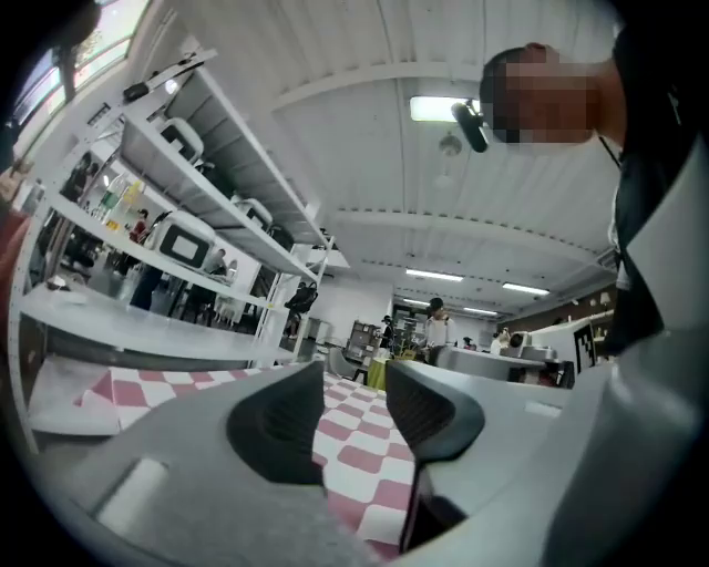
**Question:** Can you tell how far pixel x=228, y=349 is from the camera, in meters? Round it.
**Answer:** 1.09 m.

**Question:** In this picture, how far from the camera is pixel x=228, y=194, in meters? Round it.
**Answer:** 0.96 m.

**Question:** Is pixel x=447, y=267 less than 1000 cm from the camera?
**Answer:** Yes.

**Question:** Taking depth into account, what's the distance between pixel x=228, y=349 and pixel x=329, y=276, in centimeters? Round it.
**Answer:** 549 cm.

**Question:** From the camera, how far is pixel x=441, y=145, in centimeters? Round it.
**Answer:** 116 cm.

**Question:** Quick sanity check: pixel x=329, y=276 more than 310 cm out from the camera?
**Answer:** Yes.

